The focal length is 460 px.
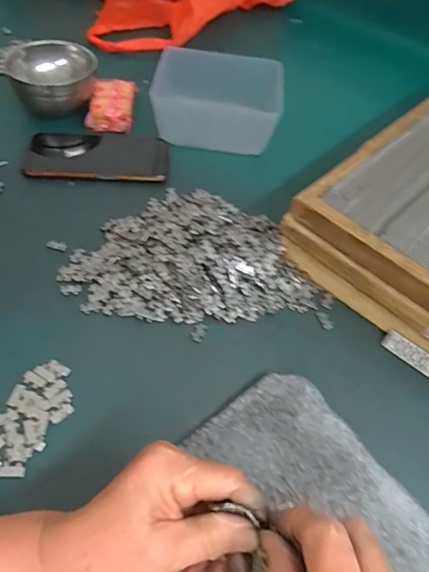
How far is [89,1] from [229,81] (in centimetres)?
36.9

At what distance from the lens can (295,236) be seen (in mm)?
442

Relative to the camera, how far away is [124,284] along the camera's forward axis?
423 mm

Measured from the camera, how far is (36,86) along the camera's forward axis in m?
0.526

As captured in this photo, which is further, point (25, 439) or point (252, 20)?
point (252, 20)

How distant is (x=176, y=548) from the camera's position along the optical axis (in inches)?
9.23

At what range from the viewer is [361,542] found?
22.0 centimetres

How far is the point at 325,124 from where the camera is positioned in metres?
0.856

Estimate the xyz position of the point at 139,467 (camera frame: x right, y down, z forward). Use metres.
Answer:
(-0.041, 0.098, 0.247)

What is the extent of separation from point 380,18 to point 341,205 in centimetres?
56.7

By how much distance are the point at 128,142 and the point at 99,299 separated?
30.0 centimetres

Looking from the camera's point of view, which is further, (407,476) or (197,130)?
(197,130)

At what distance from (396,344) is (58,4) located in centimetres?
79.4

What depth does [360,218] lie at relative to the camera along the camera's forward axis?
405mm

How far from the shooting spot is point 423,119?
1.695ft

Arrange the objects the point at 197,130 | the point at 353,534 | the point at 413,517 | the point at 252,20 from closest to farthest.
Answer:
the point at 353,534
the point at 413,517
the point at 197,130
the point at 252,20

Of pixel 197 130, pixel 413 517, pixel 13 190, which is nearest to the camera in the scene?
pixel 413 517

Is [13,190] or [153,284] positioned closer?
[153,284]

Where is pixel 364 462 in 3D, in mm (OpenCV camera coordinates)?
(111, 131, 343)

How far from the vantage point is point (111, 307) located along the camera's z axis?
0.414 metres

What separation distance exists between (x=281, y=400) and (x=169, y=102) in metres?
0.367

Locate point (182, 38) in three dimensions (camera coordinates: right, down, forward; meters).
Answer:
(-0.048, -0.376, 0.689)

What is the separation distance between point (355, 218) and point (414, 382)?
151 mm
